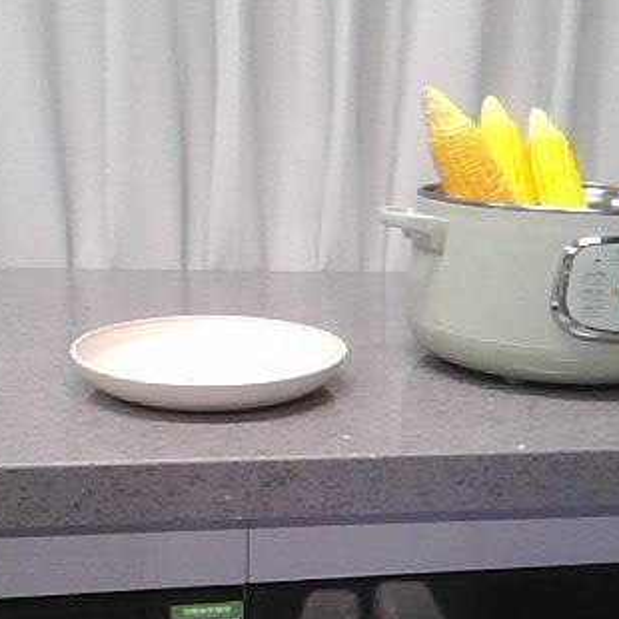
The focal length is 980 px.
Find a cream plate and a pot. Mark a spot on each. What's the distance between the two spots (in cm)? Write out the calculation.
Cream plate: at (196, 362), depth ≈ 74.3 cm
Pot: at (530, 292), depth ≈ 69.0 cm
Offset in the image plane ≈ 24.7 cm
Depth offset = 74.3 − 69.0 = 5.3 cm
Total distance = √(offset in the image plane² + depth offset²) = √(24.7² + 5.3²) = 25.3 cm
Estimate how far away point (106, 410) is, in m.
0.649
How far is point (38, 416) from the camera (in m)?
0.637
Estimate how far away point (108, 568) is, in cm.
59.0
